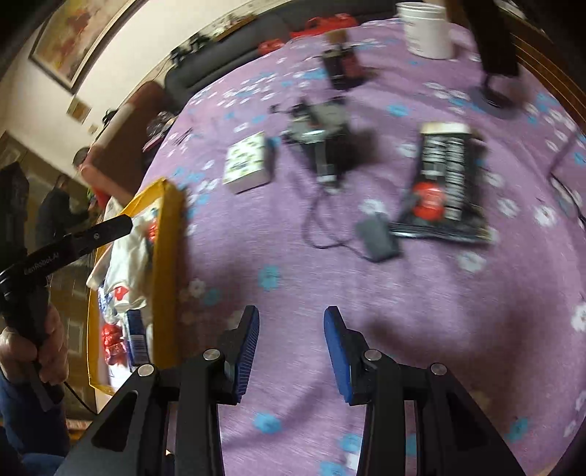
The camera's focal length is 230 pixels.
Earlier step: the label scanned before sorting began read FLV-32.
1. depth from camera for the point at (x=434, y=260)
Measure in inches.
The camera is 5.8 in from the point at (x=434, y=260).
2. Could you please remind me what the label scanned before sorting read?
The label scanned before sorting read FLV-32.
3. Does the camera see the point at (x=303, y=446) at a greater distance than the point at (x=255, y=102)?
No
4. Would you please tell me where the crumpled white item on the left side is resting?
It is in the yellow container at the left edge of the table.
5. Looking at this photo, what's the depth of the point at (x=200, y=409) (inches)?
That's 2.0 in.
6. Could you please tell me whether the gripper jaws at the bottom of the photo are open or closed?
The gripper jaws are open, with a gap between them.
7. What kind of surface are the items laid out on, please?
A table with a purple floral cloth
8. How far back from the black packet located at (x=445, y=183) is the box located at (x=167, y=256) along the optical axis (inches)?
Roughly 5.0 in.
